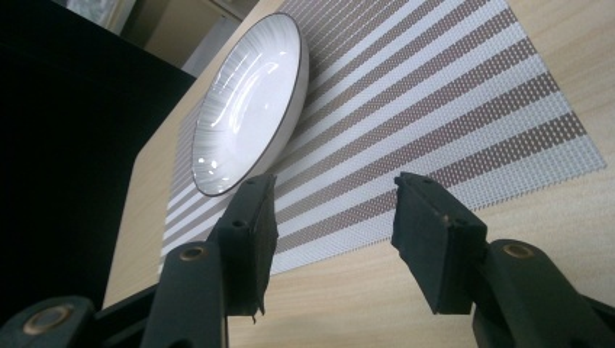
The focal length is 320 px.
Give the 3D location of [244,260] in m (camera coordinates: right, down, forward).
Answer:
(-0.015, 0.021, 0.076)

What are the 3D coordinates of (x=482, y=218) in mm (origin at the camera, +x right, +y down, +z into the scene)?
(80, 20, 143)

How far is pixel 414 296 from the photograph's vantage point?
15.7 cm

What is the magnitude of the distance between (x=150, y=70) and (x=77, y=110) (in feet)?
1.12

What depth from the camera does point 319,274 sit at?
0.21m

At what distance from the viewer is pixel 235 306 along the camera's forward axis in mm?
80

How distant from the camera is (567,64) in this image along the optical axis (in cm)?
13.6

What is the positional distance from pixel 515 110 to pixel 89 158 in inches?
61.58

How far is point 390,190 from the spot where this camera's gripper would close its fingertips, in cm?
8.3

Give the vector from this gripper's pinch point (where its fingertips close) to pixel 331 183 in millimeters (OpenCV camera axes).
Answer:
(8, 0, 110)

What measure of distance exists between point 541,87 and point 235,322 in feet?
0.86

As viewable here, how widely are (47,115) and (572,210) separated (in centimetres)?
162.2

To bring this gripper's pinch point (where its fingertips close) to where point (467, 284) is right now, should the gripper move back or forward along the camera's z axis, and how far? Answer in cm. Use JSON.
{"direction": "back", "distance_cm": 4.2}

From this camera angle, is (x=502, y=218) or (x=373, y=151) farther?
(x=373, y=151)

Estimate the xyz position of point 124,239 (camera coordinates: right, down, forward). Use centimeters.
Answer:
(-34.3, 12.4, 58.7)

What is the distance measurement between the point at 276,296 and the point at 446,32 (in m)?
0.21

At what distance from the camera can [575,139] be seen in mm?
127

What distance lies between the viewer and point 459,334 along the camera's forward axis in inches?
5.39

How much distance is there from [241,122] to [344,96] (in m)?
0.14

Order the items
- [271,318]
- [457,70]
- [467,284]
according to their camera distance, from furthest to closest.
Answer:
[271,318]
[457,70]
[467,284]

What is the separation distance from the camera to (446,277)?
7.0 centimetres

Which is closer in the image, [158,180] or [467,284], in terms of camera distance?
[467,284]

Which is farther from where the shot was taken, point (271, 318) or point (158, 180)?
point (158, 180)

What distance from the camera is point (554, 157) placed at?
0.427 ft

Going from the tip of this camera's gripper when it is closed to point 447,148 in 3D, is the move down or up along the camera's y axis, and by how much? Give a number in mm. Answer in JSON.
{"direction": "up", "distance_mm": 20}

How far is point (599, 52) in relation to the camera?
0.13 m

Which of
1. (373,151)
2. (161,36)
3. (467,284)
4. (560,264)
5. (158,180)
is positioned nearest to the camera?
(467,284)
